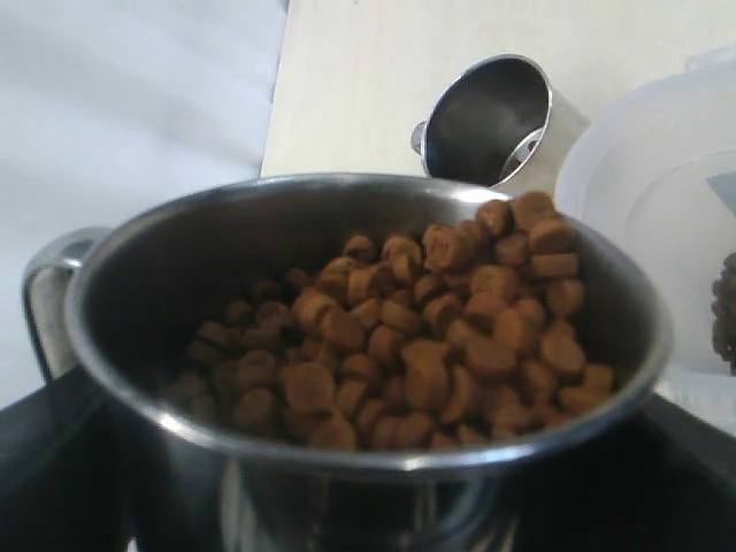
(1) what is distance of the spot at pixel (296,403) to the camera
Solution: Estimated at 87 millimeters.
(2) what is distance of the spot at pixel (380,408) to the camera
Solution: Estimated at 85 millimeters.
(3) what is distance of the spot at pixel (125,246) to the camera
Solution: Estimated at 111 millimeters.
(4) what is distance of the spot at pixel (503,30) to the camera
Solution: Estimated at 417 millimeters.
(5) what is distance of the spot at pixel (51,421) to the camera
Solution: Estimated at 70 millimeters.
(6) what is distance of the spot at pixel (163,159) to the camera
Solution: Estimated at 553 millimeters.
